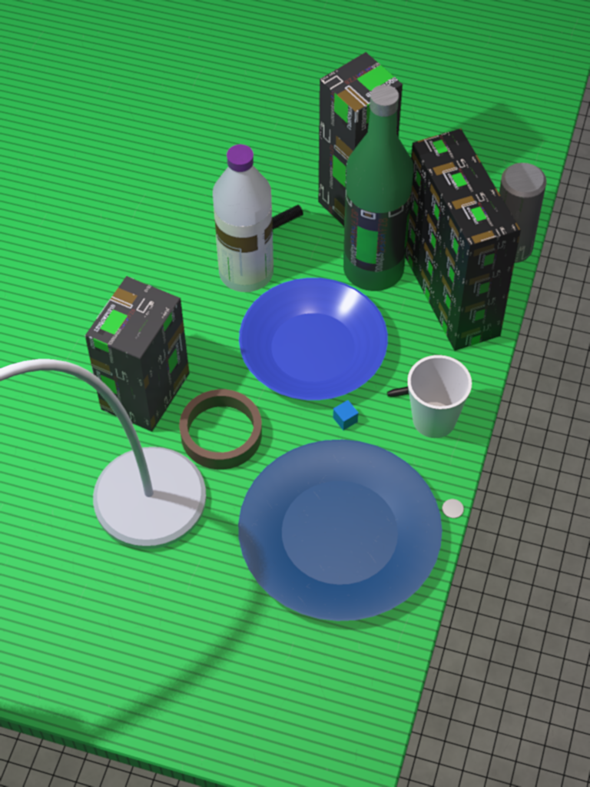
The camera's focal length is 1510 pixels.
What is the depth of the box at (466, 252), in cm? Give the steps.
Physical size ≈ 23.4 cm
Edges: (411, 147), (503, 321)
Apparent size = √((503 - 411)² + (321 - 147)²) = 197 px
Distance from the camera = focal length · physical size / apparent size = 1510 · 23.4 / 197 = 179.4 cm
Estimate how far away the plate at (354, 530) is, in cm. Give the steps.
Physical size ≈ 22.2 cm
Edges: (238, 530), (441, 530)
Apparent size = 441 - 238 = 203 px
Distance from the camera = focal length · physical size / apparent size = 1510 · 22.2 / 203 = 165.1 cm
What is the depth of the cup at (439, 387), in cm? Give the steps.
Physical size ≈ 9.7 cm
Edges: (439, 355), (439, 437)
Apparent size = 437 - 355 = 82 px
Distance from the camera = focal length · physical size / apparent size = 1510 · 9.7 / 82 = 178.6 cm
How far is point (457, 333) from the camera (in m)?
1.774
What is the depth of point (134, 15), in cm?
211.5
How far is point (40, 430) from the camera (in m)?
1.751
